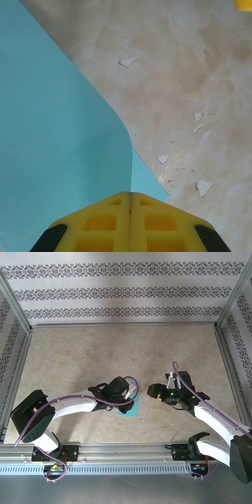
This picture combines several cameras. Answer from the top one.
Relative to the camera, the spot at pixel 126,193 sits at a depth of 3.5in.
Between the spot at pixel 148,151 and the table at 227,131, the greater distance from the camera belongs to the table at 227,131.
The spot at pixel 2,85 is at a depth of 5.1in.
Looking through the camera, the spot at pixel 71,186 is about 5.3in away.
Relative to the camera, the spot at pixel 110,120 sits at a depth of 5.8in.
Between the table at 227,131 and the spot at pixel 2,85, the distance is 6.9in.
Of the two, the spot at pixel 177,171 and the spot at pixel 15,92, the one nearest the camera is the spot at pixel 15,92.
